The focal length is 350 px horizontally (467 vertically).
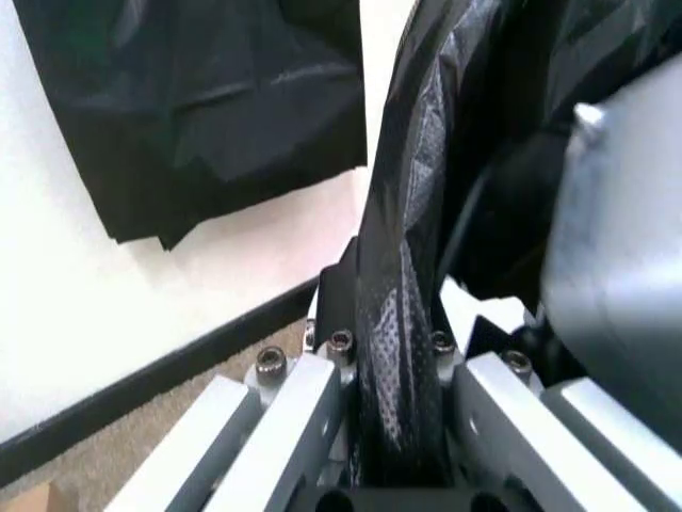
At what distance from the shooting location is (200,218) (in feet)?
1.363

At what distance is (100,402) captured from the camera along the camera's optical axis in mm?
501

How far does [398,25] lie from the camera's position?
1.605 ft

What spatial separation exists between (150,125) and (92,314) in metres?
0.234

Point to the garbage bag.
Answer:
[410,244]

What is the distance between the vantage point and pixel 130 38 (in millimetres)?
304

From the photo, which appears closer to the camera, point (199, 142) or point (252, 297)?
point (199, 142)

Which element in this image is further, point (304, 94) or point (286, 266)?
point (286, 266)

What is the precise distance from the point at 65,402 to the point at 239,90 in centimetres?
41.6

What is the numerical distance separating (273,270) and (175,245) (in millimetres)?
169

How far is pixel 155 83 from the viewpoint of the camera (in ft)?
1.073

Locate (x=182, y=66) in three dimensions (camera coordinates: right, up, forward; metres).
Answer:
(-0.153, 0.140, 0.334)

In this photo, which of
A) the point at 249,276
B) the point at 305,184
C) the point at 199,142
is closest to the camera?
the point at 199,142

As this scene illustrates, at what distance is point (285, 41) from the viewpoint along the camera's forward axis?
1.223 feet

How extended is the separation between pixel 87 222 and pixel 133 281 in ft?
0.263

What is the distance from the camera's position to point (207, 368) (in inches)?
22.45

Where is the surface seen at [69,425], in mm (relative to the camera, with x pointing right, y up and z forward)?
(-388, -179, 490)

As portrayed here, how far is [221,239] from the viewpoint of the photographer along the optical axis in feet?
1.634
